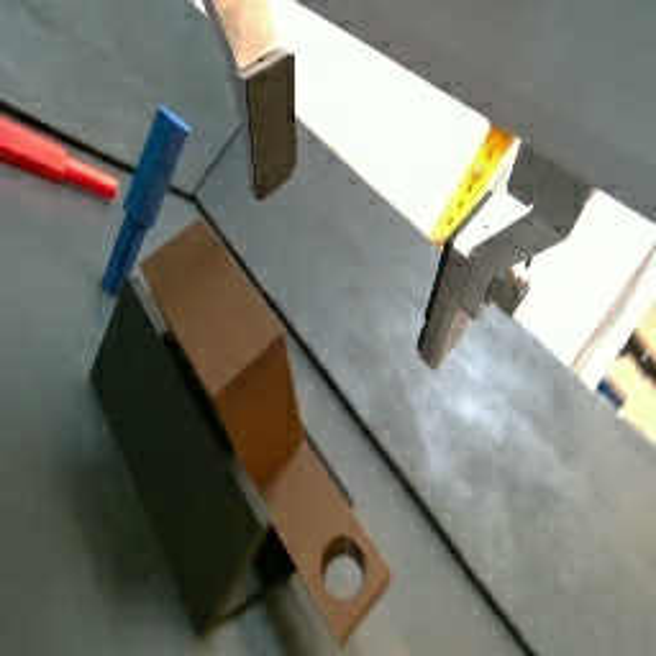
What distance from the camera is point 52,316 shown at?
0.222m

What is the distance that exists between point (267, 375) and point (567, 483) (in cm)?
32.6

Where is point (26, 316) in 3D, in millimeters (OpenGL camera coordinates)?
(-155, 6, -210)

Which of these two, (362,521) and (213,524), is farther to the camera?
(362,521)

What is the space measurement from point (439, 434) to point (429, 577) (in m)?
0.112

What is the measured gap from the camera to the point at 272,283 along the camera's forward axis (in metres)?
0.461

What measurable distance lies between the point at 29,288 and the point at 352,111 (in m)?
0.512

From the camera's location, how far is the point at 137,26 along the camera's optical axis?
0.465 m

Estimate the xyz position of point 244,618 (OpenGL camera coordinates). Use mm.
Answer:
(-32, -93, -171)

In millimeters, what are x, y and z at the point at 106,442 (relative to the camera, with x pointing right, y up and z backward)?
(-101, -39, -188)

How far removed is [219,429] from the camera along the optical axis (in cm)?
16.1

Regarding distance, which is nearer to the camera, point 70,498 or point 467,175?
point 70,498

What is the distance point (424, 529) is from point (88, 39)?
48.9 cm

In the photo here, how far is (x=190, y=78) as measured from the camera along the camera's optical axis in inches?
20.85

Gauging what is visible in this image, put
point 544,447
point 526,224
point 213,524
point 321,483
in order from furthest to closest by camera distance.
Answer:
point 544,447 → point 321,483 → point 213,524 → point 526,224

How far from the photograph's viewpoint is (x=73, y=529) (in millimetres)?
151

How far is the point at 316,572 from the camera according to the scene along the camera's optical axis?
6.67 inches

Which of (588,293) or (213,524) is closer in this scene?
(213,524)

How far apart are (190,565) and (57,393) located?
0.304 ft

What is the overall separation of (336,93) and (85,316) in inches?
20.16

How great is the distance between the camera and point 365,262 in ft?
1.555

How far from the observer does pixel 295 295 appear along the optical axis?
0.451 metres

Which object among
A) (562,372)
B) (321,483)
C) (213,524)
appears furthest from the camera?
(562,372)
